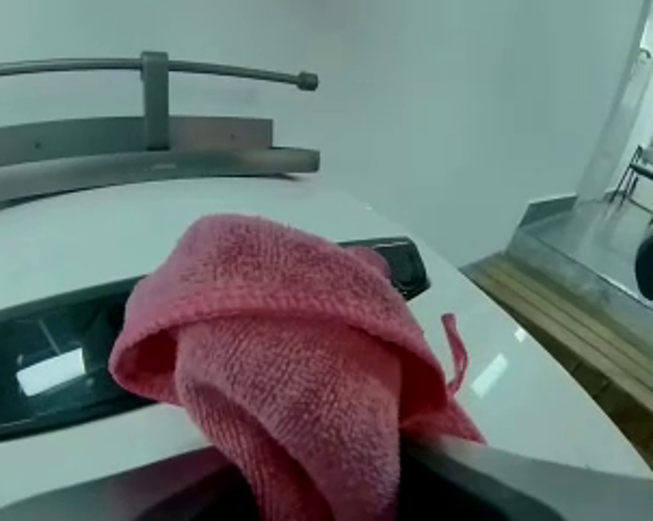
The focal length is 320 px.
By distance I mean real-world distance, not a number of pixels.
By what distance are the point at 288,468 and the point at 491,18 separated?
2.393 ft

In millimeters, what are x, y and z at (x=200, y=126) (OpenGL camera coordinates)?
(-128, 137, -309)

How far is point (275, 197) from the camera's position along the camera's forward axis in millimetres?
246

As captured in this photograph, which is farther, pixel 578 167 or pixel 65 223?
pixel 578 167

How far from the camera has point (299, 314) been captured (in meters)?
0.071

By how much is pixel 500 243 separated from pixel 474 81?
668 millimetres

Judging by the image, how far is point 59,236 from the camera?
0.148 meters

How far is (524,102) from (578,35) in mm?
384

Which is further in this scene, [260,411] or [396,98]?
[396,98]

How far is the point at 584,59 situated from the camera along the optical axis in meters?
0.828

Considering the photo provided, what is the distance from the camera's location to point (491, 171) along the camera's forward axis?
0.775 meters

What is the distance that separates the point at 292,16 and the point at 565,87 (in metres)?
0.985

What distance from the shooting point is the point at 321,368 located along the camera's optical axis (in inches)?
2.66

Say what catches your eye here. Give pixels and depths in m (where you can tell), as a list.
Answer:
- grey rail shelf [137,130]
- cloth [288,366]: 0.066 m
- lid [7,463]

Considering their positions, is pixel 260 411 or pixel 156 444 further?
pixel 156 444

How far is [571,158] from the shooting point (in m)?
1.197

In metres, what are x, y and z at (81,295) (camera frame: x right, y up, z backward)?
(-0.101, -0.014, -0.117)

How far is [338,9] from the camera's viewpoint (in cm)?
33.8
